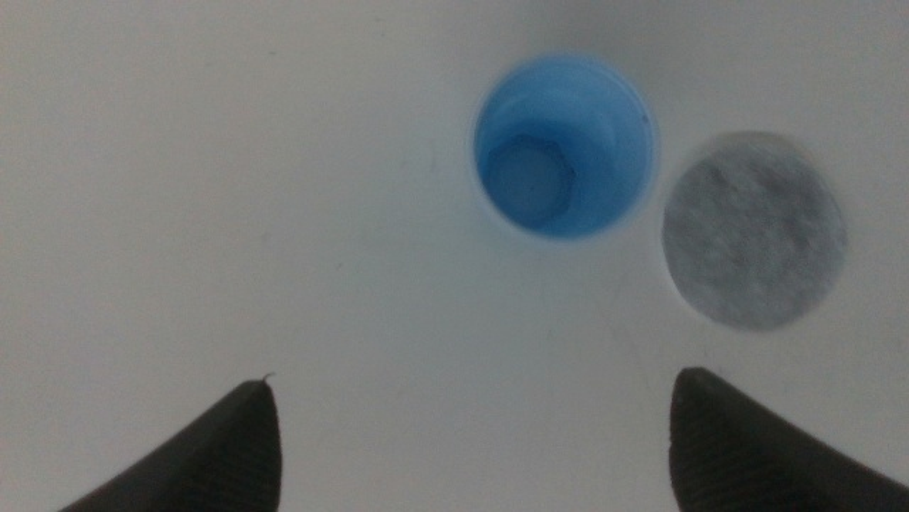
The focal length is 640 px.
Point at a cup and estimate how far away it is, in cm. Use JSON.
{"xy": [564, 147], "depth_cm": 30.2}
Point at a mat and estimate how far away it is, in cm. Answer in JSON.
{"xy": [753, 231], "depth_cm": 30.9}
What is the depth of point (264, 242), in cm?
30.4
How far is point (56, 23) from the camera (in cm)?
30.4
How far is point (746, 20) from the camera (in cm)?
32.1
